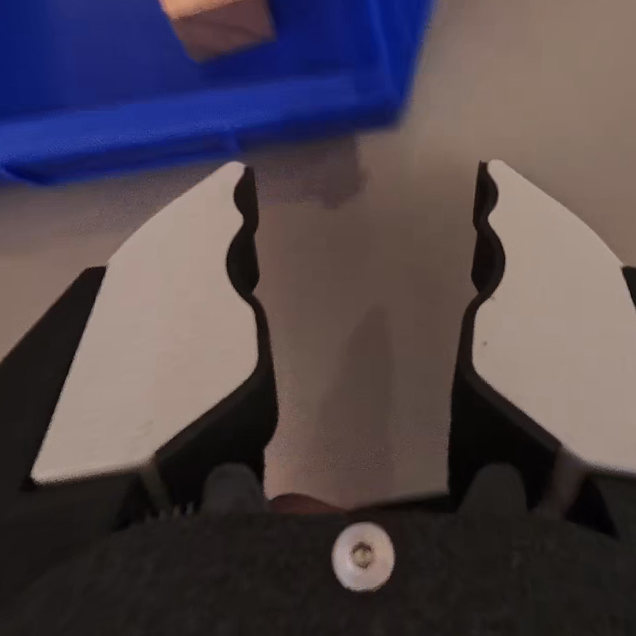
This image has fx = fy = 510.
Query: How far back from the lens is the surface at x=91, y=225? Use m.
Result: Approximately 0.224 meters.
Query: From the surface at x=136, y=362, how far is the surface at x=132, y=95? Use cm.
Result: The distance is about 18.5 centimeters.
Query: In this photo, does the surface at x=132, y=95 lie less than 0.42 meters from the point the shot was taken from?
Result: Yes
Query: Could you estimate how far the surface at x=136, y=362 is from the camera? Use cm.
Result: Approximately 7.9 centimeters.
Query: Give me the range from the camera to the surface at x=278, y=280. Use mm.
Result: That's 222 millimeters.
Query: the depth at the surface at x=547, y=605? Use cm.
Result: About 5.1 centimeters.
